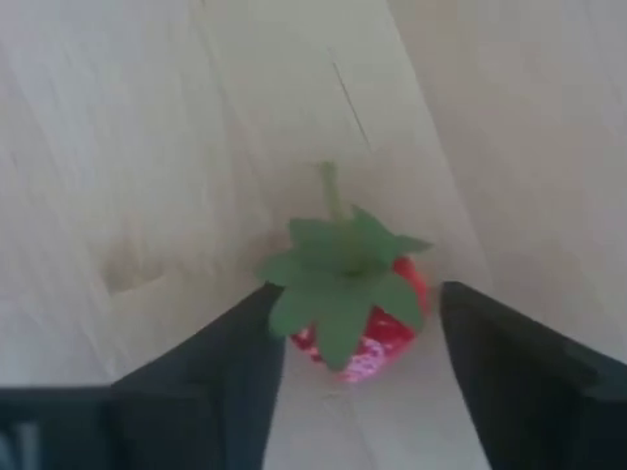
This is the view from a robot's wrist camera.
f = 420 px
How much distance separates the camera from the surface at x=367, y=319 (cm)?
9 cm
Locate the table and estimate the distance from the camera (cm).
x=72, y=157, 10 cm
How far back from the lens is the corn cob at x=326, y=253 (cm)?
This image doesn't seem to have a corn cob in it.
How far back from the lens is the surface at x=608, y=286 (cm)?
10 cm
